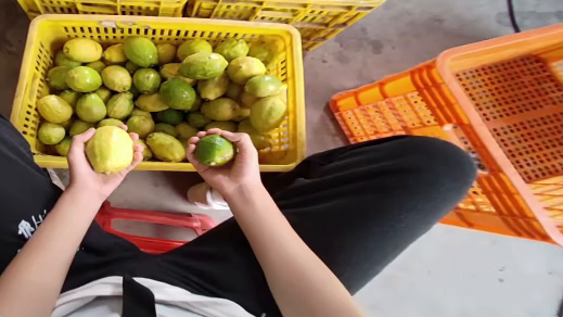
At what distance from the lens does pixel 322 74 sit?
941 millimetres

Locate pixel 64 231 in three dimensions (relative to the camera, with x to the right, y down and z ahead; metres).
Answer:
(-0.228, 0.115, 0.333)

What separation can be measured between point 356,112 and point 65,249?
0.729m

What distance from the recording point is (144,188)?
0.754m

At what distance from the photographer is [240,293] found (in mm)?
395

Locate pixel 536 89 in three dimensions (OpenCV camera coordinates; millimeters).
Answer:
(581, -246, 1189)

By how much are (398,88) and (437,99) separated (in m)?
0.088

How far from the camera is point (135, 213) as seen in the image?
0.677 metres

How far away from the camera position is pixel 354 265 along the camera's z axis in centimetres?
44.4

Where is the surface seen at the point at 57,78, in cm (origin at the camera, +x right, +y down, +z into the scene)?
(-41.3, -20.1, 54.2)

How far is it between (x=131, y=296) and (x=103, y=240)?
0.403 ft

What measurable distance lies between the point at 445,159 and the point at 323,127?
46.8cm

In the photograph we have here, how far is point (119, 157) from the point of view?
0.372 meters

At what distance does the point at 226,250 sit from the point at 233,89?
39.6cm

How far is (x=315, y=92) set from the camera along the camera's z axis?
3.066ft

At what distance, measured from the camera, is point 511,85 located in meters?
1.157

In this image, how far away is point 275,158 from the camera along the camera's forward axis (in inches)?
27.02
